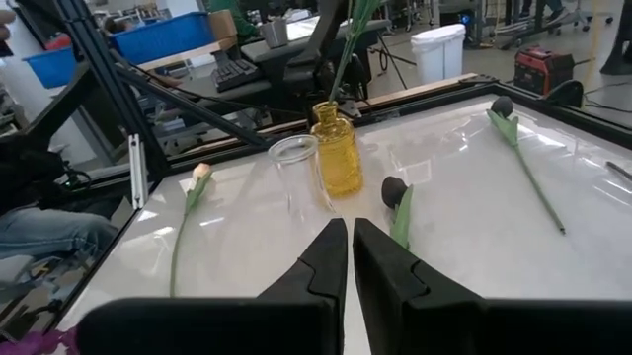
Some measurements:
- How far are the gripper fingertips from the dark-bud flower near (396, 192)? Use a full sentence.
- Right now, the dark-bud flower near (396, 192) is 29.2 centimetres from the gripper tips.
